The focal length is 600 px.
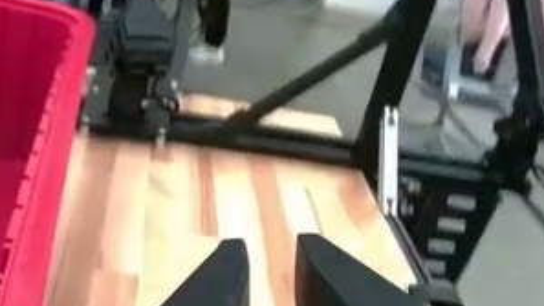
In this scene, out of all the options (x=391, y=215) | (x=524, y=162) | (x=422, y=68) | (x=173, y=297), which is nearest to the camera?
(x=173, y=297)

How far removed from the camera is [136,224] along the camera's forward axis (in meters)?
0.663

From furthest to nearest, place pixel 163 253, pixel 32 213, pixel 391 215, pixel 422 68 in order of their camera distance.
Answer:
1. pixel 422 68
2. pixel 391 215
3. pixel 163 253
4. pixel 32 213

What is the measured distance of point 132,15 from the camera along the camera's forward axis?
2.513ft

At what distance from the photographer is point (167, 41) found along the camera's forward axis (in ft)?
2.555

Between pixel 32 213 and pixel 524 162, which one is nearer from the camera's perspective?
pixel 32 213

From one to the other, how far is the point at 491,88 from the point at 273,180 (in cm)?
228.9

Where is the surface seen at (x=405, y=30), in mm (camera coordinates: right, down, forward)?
(179, -166, 823)

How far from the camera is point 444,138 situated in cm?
321.8

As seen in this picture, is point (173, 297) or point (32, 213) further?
point (32, 213)

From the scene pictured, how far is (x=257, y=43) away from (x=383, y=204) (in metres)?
3.573

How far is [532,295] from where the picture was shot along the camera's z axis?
7.761 ft

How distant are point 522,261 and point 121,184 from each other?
2.269 metres

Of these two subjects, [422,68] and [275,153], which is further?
[422,68]

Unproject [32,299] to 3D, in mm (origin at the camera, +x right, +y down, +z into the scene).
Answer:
(-112, 68, 266)

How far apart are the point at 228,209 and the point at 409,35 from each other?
1.129ft

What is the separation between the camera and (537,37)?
2.903ft

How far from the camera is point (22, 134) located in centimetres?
66.6

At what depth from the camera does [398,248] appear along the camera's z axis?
0.761 meters

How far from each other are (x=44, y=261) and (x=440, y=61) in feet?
8.984

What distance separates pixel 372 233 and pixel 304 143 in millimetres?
209

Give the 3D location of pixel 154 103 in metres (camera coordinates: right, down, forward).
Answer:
(-0.173, -0.072, 0.858)

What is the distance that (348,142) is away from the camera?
96.1 cm
